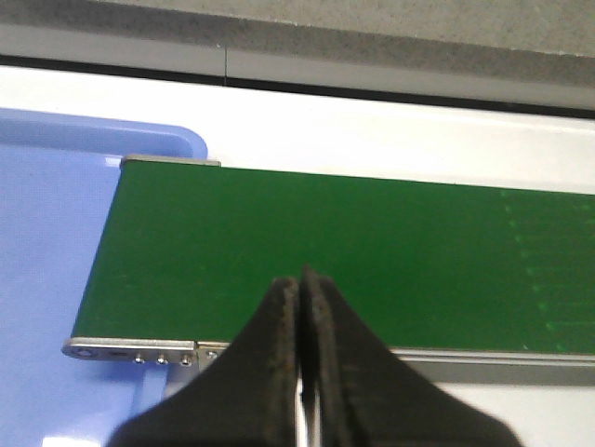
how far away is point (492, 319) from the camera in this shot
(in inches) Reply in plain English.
Seen from the camera, point (492, 319) lies at a depth of 12.7 in.

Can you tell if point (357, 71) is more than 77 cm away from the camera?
no

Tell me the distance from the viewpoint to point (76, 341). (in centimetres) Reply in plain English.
Seen from the camera, point (76, 341) lies at a depth of 27.7 cm.

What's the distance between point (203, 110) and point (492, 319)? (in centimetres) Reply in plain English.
The distance separating point (203, 110) and point (492, 319) is roughly 35.7 cm.

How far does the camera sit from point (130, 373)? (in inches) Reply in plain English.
Point (130, 373) lies at roughly 12.9 in from the camera.

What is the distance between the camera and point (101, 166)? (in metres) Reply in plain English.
From the lens, point (101, 166) is about 0.438 m away.

